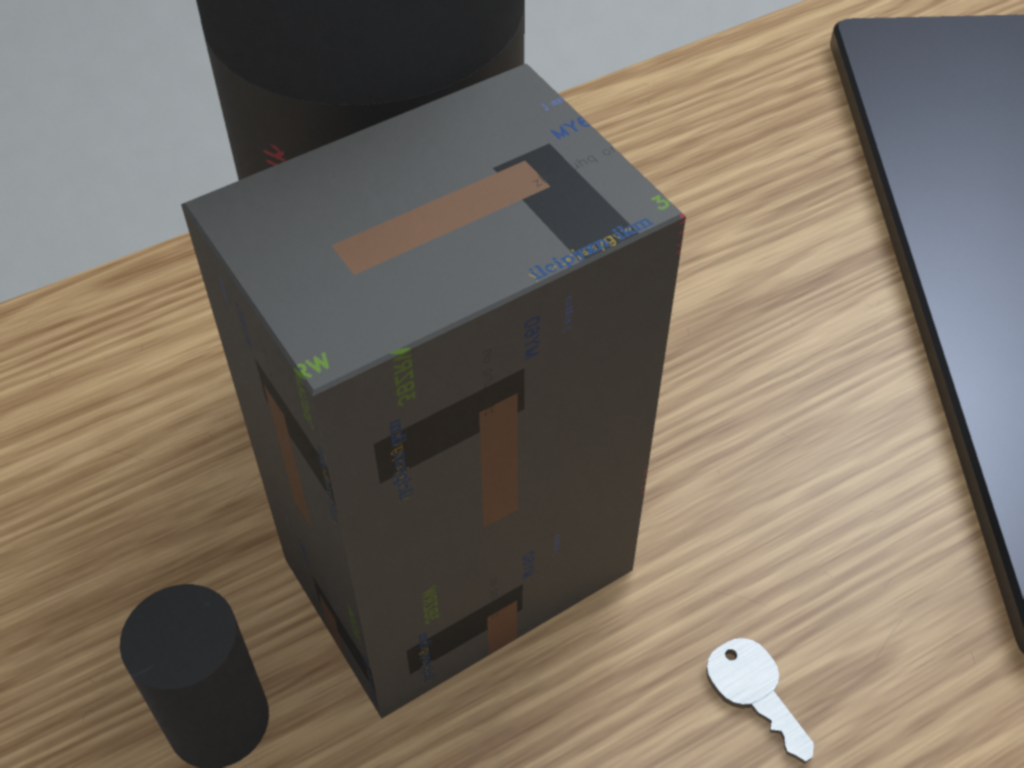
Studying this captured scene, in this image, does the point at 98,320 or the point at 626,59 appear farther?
the point at 626,59

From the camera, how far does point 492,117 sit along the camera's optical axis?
29.6 cm

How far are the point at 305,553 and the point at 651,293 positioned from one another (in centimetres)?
13.3

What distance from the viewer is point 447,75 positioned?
310 mm

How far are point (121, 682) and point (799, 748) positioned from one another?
20.6 centimetres

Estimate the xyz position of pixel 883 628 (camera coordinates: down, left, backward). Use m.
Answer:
(0.077, -0.118, -0.389)

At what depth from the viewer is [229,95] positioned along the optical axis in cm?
32.8

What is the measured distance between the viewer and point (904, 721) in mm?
370

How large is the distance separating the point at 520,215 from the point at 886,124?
300 mm

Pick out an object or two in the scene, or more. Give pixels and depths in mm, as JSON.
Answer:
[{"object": "box", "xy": [447, 369], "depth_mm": 264}]

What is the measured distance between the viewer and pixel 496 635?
37.6cm

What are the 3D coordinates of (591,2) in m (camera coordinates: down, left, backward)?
(-0.637, -0.133, -2.054)

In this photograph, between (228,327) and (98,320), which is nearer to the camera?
(228,327)

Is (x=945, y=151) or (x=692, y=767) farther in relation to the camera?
(x=945, y=151)

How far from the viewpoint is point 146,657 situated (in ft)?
1.061

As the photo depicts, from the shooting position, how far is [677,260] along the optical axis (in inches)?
11.27

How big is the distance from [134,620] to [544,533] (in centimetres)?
11.4

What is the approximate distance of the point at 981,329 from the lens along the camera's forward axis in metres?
0.450
